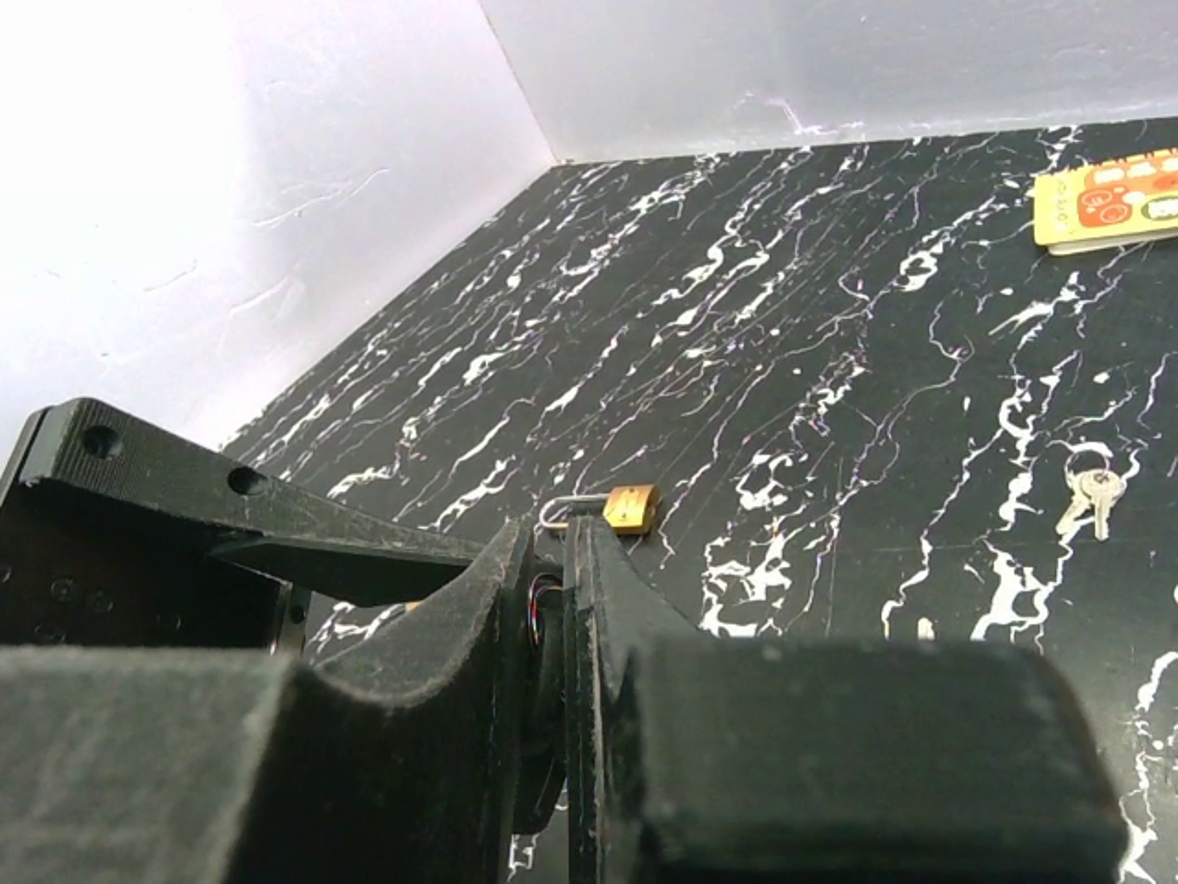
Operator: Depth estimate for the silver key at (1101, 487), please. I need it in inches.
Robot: About 11.9 in
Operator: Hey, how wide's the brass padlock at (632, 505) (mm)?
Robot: About 29 mm
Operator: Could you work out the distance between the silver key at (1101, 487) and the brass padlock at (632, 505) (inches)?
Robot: About 8.5 in
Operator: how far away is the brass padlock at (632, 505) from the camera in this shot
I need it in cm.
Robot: About 40.1 cm
